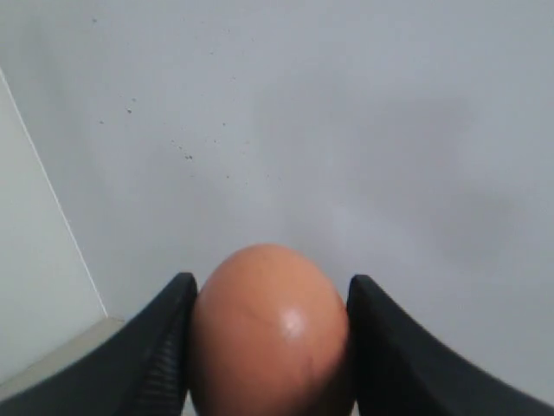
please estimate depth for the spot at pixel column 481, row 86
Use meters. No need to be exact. around 0.33 m
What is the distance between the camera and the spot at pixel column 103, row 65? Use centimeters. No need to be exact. around 63 cm
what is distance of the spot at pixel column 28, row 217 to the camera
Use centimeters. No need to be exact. around 88 cm
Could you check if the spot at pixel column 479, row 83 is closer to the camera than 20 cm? no
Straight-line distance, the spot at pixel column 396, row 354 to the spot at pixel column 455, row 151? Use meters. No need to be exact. around 0.31 m
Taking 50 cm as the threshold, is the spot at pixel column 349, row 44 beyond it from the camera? no
